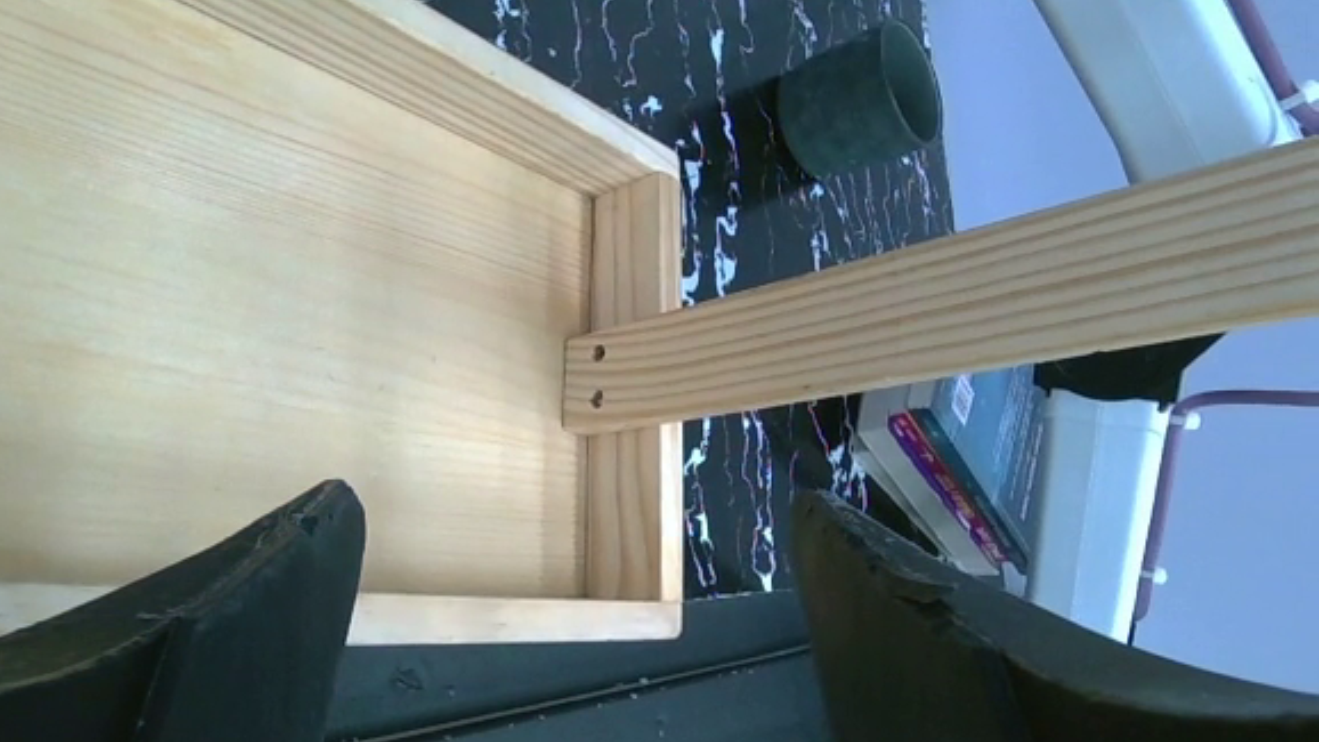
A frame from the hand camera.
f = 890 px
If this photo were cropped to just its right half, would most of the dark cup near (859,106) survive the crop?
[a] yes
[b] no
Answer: [a] yes
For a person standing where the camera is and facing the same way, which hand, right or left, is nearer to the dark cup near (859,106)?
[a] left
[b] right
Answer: [b] right
